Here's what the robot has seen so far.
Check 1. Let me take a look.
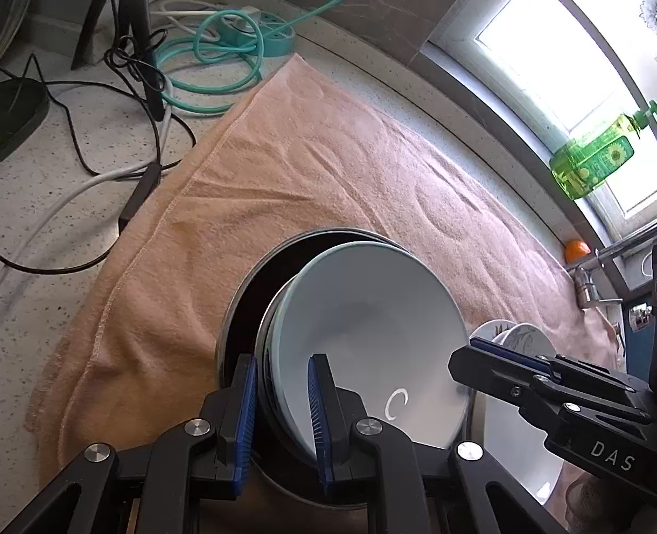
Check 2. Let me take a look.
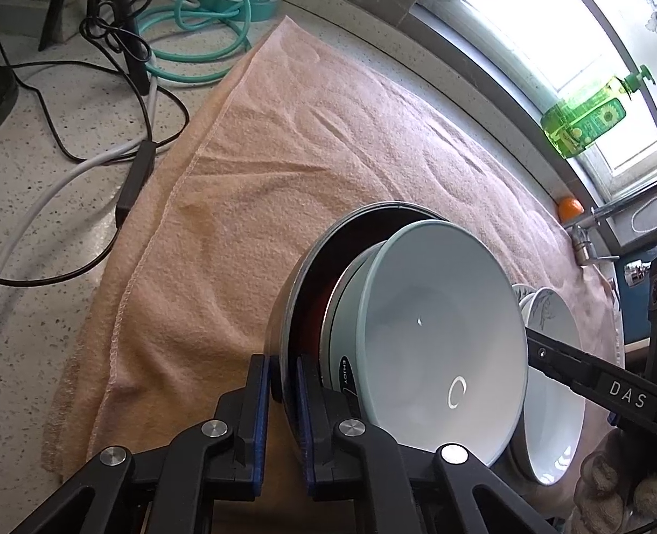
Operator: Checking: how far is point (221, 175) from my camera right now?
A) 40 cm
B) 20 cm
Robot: B
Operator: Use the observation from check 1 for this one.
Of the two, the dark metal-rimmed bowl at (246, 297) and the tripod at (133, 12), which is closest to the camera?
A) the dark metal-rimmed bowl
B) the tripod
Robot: A
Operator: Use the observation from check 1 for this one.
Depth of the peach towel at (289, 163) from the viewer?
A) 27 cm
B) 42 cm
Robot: A
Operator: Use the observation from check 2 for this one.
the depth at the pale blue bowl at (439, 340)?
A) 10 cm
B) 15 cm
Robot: B
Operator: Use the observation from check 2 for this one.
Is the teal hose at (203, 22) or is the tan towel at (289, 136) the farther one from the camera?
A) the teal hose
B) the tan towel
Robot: A
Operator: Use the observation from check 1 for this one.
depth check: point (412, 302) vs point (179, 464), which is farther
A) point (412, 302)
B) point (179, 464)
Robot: A
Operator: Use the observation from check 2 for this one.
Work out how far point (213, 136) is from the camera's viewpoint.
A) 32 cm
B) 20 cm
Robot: B
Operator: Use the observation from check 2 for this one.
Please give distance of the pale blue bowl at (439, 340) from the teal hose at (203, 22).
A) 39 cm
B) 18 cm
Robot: A
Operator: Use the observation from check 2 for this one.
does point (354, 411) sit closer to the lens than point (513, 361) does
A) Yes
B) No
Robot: A
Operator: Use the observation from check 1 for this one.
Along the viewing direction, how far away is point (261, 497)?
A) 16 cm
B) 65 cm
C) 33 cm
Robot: A
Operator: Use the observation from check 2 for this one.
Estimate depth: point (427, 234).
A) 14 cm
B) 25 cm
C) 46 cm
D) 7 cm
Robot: A
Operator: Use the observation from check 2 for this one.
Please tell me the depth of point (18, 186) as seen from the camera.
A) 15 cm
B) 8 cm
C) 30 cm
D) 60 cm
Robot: A
